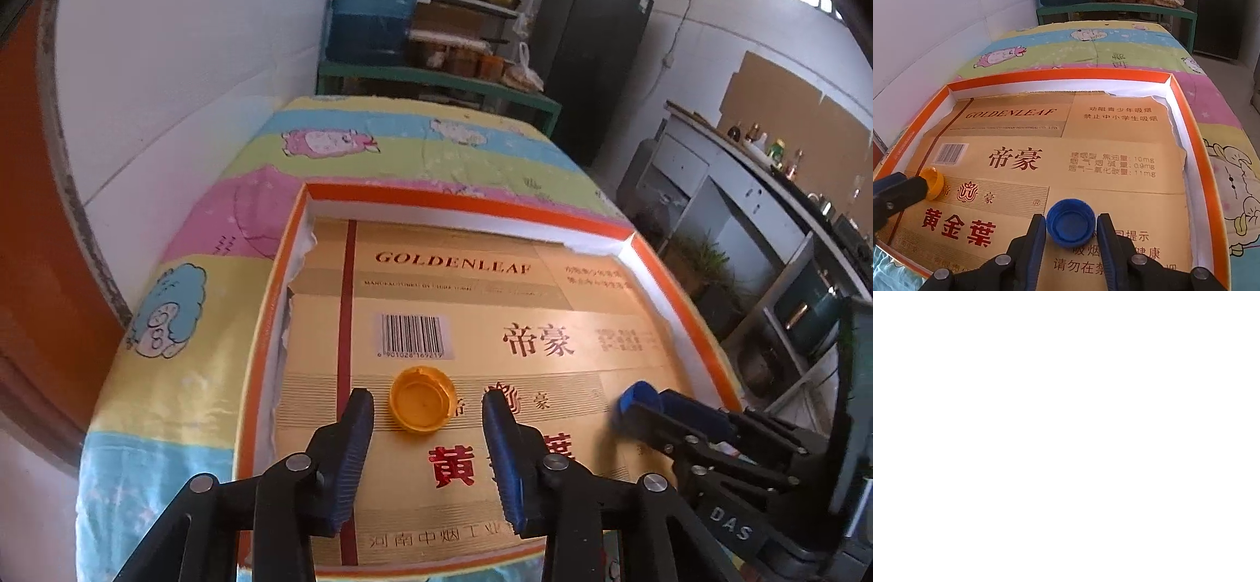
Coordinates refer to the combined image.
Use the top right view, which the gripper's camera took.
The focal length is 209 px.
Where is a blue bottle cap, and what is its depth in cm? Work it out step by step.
Pixel: (1071, 222)
Edge pixels: (1070, 198), (1070, 248)
Size in pixels = 248 − 198 = 50 px
Real size ≈ 3.1 cm
Distance = focal length × real size / size in pixels = 209 × 3.1 / 50 = 13.0 cm
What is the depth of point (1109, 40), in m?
0.374
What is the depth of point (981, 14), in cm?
43.8
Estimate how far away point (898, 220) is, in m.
0.147
